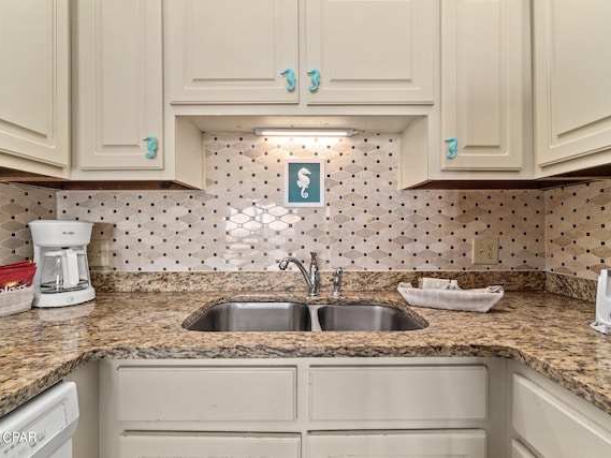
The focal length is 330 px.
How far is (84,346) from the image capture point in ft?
2.64

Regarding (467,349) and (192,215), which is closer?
(467,349)

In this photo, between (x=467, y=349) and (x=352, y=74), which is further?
(x=352, y=74)

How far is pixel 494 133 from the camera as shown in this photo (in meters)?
1.18

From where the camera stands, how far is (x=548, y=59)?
3.64ft

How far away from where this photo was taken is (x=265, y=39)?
1.16 m

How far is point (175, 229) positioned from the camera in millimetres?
1481

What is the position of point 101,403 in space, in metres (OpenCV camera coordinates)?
(-0.54, 0.46, 0.86)

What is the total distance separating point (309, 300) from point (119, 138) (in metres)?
0.95

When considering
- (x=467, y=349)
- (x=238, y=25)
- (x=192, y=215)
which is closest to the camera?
(x=467, y=349)

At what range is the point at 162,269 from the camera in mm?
1477

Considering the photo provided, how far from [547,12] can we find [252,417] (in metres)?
1.58

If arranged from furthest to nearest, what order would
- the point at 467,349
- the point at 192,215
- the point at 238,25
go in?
the point at 192,215 > the point at 238,25 > the point at 467,349

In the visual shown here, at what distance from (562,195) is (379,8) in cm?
109

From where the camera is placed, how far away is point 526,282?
1503 mm

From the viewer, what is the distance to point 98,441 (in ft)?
2.83

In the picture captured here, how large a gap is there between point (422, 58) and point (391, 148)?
41 centimetres

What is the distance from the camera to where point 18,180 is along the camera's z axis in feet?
3.86

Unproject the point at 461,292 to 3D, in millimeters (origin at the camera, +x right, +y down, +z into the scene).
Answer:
(551, 225, 1163)

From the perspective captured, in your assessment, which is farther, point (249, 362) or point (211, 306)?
point (211, 306)

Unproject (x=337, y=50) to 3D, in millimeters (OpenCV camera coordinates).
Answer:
(114, -632, 1161)

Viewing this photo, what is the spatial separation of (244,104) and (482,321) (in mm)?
1085

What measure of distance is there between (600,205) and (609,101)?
0.53m
